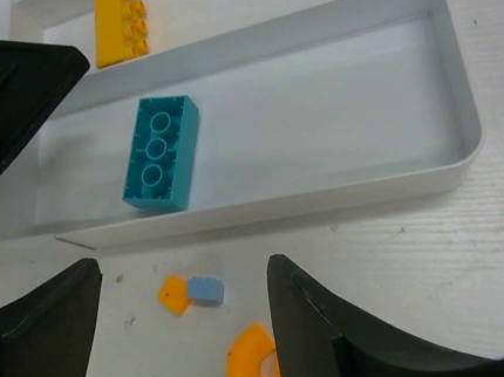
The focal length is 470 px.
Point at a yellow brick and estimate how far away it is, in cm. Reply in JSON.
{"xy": [120, 11], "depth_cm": 28.7}
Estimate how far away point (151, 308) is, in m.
0.267
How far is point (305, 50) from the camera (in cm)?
26.8
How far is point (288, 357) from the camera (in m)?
0.115
